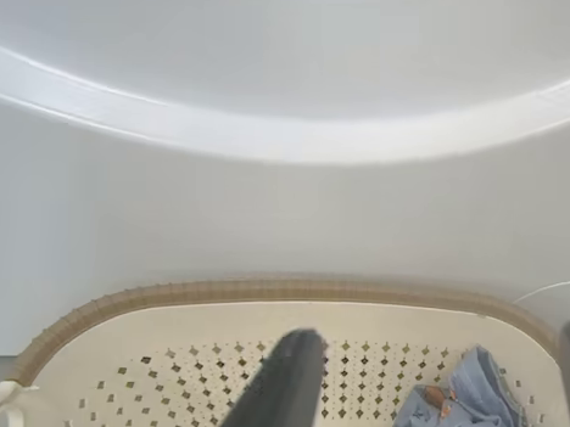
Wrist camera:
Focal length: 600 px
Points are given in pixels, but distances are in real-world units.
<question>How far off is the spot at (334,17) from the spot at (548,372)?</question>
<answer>21.6 cm</answer>
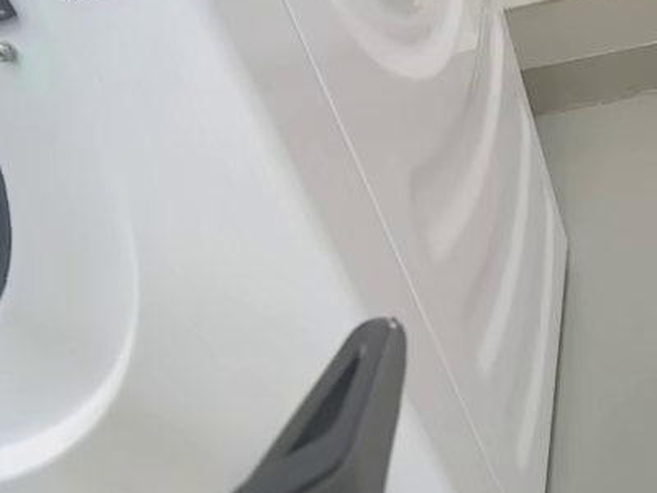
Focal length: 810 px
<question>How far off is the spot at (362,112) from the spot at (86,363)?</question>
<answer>18.9 cm</answer>
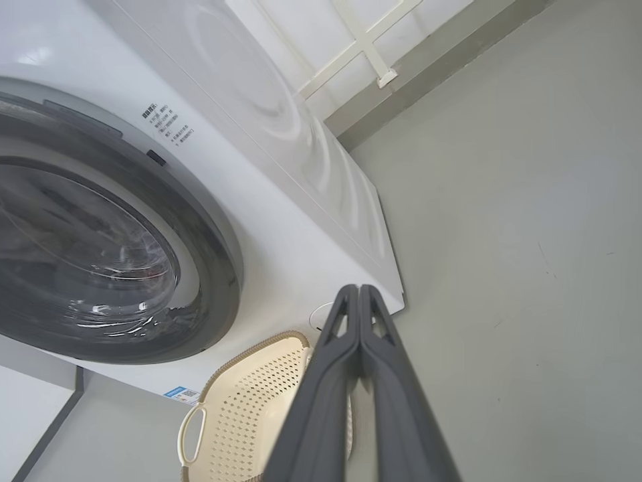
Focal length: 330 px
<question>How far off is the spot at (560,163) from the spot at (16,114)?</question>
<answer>74.2 cm</answer>
